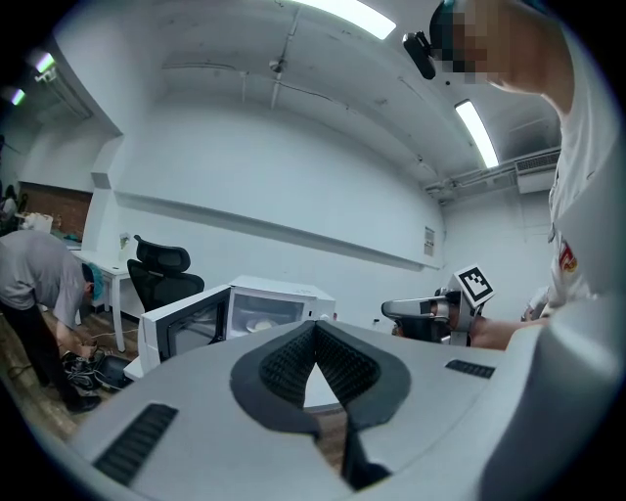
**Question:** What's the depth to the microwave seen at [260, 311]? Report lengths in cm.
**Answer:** 78.1 cm

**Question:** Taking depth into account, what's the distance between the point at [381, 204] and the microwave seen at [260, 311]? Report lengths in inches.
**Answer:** 82.5 in

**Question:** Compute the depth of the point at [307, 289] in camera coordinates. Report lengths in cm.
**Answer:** 72.3 cm

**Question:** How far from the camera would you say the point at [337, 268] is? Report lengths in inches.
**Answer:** 74.2 in

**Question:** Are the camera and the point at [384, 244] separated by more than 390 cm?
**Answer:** no

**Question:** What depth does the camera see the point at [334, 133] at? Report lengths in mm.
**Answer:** 1804 mm

